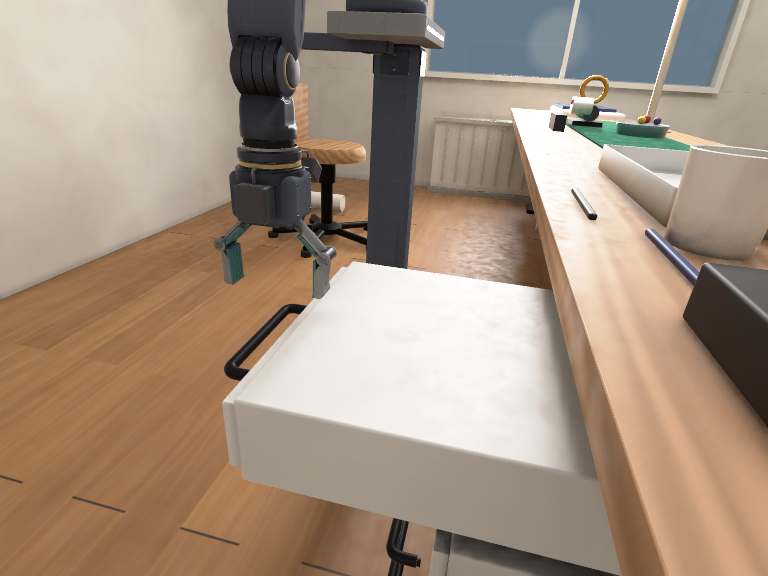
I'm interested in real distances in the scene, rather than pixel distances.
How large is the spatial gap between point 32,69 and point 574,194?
85.04 inches

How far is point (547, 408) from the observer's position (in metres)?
0.391

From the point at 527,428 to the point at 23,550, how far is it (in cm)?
108.2

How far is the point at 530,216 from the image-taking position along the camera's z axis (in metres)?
3.420

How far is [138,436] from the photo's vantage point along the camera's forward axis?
1189 millimetres

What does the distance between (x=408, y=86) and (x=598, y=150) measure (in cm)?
77.3

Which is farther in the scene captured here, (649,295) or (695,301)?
(649,295)

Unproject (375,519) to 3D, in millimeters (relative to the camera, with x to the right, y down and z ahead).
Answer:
(-19, 523, 1005)

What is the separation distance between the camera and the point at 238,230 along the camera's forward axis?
0.483 meters

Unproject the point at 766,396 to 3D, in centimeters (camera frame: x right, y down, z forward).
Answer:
(21.1, 6.0, 24.5)

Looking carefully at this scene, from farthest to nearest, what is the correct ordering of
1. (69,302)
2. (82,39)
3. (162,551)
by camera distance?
(82,39)
(69,302)
(162,551)

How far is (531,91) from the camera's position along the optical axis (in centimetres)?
366.9

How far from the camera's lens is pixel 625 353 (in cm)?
30.6

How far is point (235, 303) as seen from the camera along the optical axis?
1893mm

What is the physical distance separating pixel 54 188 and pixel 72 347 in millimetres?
859

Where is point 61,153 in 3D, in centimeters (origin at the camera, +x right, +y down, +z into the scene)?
(-142.9, -59.6, 197.1)

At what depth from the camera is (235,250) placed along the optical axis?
509 mm

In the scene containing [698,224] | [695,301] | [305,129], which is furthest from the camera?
[305,129]

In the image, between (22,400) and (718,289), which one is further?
(22,400)

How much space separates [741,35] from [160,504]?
14.576ft

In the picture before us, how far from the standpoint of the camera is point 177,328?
1.688m

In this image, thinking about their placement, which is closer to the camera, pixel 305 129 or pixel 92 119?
pixel 92 119

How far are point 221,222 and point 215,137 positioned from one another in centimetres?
63.5
